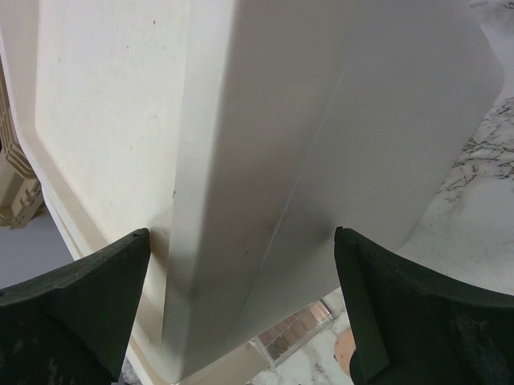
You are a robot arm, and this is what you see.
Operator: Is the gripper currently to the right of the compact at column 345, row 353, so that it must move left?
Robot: No
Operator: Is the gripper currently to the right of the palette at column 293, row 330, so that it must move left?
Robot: No
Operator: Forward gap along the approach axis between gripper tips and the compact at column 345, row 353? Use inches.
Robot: 0.2 in
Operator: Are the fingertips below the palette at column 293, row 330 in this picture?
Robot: No
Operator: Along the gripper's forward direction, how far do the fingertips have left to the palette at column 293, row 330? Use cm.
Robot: 4.5 cm
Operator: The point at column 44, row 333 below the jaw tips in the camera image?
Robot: Yes
